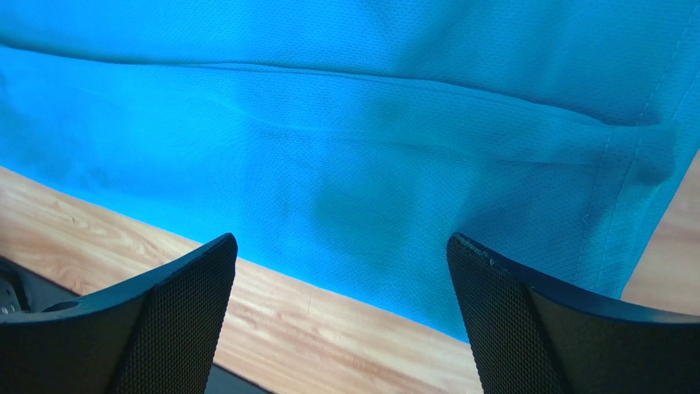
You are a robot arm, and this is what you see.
- the blue cloth located at (339,129) side-to-side offset relative to the gripper: Left by 2mm
- end effector approach offset of the blue cloth located at (339,129): 39mm
